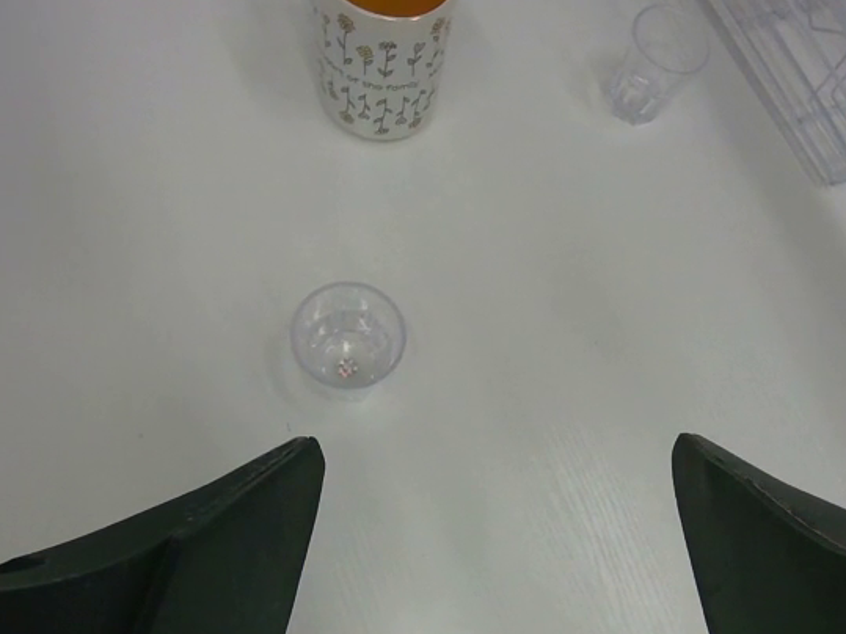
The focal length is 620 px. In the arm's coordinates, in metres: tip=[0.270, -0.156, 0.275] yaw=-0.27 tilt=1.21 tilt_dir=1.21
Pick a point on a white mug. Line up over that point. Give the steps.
White mug: pixel (380, 61)
Going straight down, the gripper lands at: (411, 533)
Error right in the picture ≈ -0.039 m
Error up in the picture ≈ 0.278 m
Picture right, in the arm's axes = (cos(yaw), sin(yaw)) = (cos(-0.27), sin(-0.27)) = (0.964, -0.267)
Picture up, in the arm's axes = (-sin(yaw), cos(yaw)) = (0.267, 0.964)
Move = error right × picture right + error up × picture up = -0.039 × (0.964, -0.267) + 0.278 × (0.267, 0.964) = (0.037, 0.278) m
Target = tip + move = (0.270, -0.156) + (0.037, 0.278) = (0.307, 0.122) m
Distance to move = √(0.037² + 0.278²) = 0.280 m
Lined up to begin with (within 0.02 m)? 0.280 ≥ 0.02, so no
